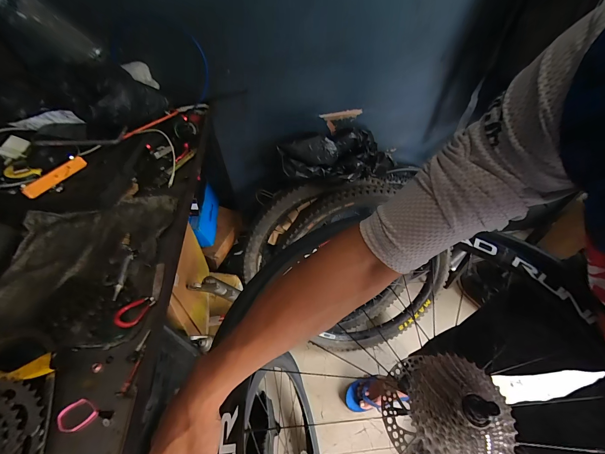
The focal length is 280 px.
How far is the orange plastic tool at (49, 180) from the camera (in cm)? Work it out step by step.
Opposite edges: (24, 195), (84, 160)
Real size across the line of sight ~ 13.2 cm
Size in the image = sqrt((84 - 24)**2 + (195 - 160)**2) = 69 px
Depth = focal length * real size / size in the image = 280 * 13.2 / 69 = 53.6 cm
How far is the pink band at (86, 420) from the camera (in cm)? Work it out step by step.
Opposite edges: (57, 428), (95, 407)
Real size across the line of sight ~ 5.2 cm
Size in the image = sqrt((95 - 57)**2 + (428 - 407)**2) = 43 px
Depth = focal length * real size / size in the image = 280 * 5.2 / 43 = 33.9 cm
